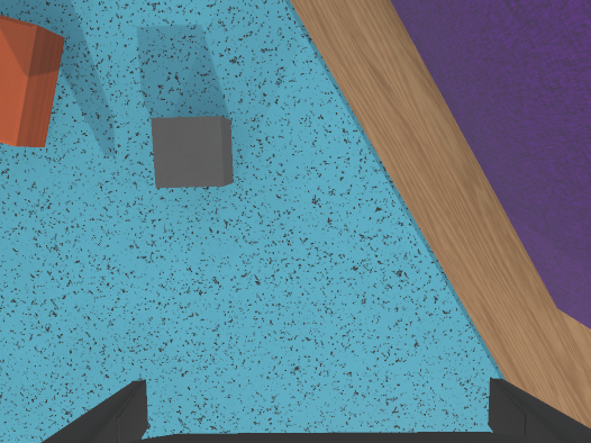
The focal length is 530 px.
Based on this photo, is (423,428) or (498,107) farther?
(498,107)

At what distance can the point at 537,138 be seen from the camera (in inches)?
25.13

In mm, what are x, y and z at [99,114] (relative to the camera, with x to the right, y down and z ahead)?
(-78, -43, 212)

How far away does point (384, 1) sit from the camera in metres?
0.894

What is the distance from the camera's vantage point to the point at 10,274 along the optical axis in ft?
0.728

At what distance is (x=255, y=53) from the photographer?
0.682 ft

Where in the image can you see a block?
(192,152)

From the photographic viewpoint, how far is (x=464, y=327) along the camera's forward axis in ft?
0.723

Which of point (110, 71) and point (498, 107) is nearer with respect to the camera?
point (110, 71)

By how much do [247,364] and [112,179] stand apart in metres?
0.095

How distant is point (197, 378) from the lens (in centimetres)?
22.6

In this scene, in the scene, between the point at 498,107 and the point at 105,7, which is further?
the point at 498,107

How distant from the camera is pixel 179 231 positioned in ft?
0.715

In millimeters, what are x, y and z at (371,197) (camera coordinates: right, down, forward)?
(31, -10, 214)

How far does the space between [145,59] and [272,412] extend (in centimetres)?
15.5

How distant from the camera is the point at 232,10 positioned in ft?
0.676

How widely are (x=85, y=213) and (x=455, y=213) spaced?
808 mm

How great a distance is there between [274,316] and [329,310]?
0.076 feet
